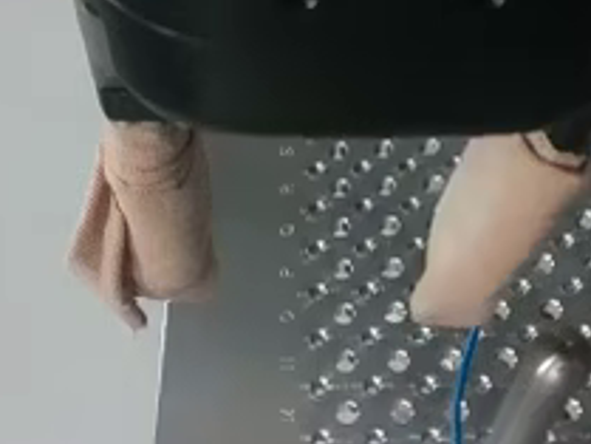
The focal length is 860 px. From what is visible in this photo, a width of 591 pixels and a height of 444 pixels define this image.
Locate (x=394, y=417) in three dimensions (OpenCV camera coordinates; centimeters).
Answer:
(3.7, 7.2, 32.0)

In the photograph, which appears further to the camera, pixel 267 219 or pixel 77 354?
pixel 267 219

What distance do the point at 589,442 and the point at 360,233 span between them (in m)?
0.12

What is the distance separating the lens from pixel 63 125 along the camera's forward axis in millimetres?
404

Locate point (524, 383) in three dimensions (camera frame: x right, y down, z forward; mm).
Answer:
(46, 32, 174)

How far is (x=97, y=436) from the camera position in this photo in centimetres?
32.7

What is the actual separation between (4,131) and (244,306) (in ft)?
0.50

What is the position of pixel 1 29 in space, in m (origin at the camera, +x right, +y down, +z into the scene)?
(-0.151, -0.098, 0.437)

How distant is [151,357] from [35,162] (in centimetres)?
11.5

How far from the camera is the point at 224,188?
377 millimetres

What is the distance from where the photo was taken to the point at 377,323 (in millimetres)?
340

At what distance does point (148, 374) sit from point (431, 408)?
0.361 feet

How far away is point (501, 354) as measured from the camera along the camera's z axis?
13.13 inches

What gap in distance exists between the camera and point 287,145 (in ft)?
1.27

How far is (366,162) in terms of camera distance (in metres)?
0.38

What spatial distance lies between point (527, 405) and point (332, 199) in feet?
0.65

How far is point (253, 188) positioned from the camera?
14.81 inches

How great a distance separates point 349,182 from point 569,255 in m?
0.10

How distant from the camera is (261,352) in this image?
0.34 metres
